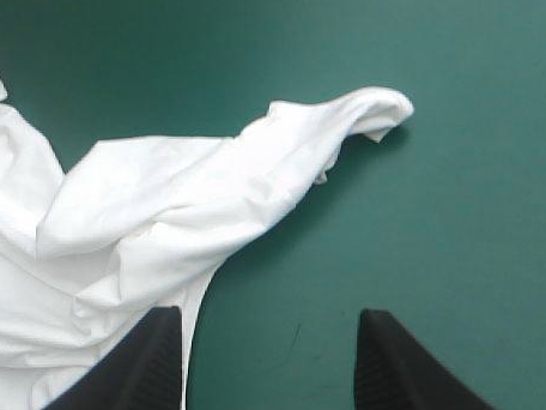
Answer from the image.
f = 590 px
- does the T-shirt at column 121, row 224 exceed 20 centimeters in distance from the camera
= yep
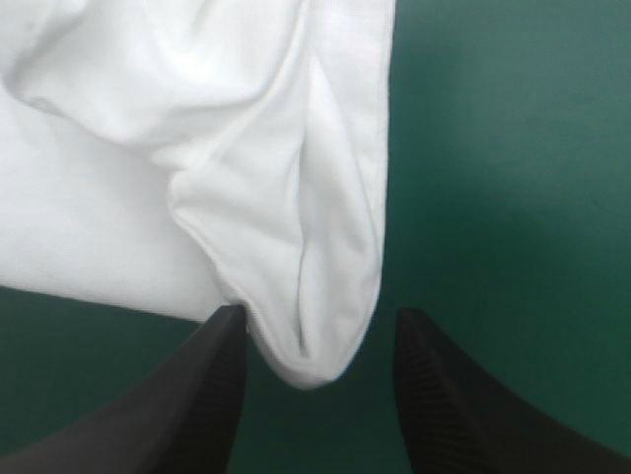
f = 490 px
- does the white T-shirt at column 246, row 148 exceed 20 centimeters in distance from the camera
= nope
